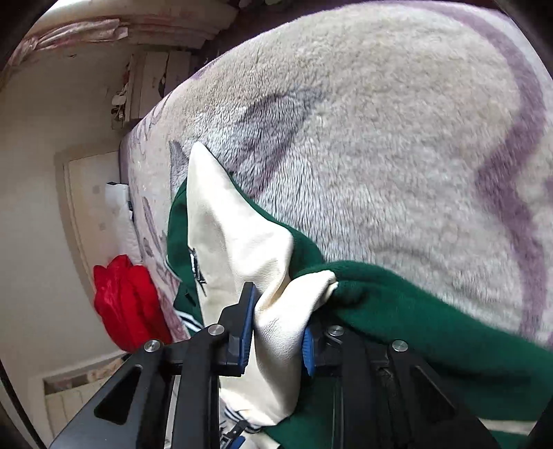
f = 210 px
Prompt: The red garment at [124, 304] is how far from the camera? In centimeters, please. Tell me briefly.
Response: Roughly 85.5 centimeters from the viewpoint.

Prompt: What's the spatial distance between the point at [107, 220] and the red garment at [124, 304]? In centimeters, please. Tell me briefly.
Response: Best guess: 67.5 centimeters.

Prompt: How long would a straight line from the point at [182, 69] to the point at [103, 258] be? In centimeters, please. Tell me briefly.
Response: Around 141.0 centimeters, point to point.

